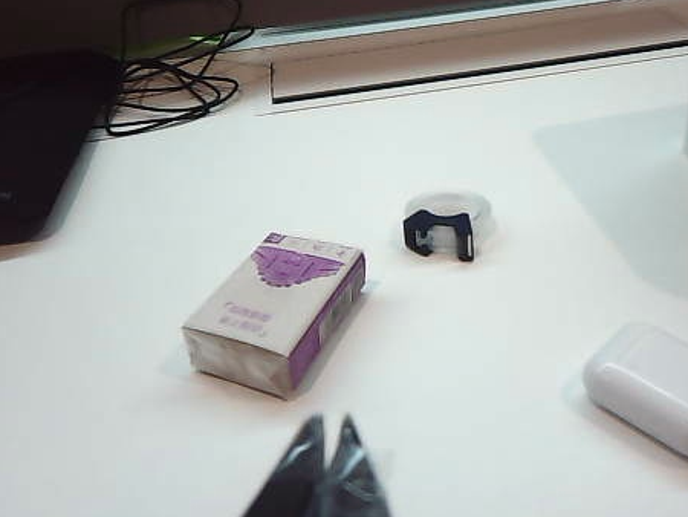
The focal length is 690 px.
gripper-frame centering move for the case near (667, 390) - right: 106 millimeters and down: 115 millimeters
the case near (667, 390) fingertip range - 197 millimeters
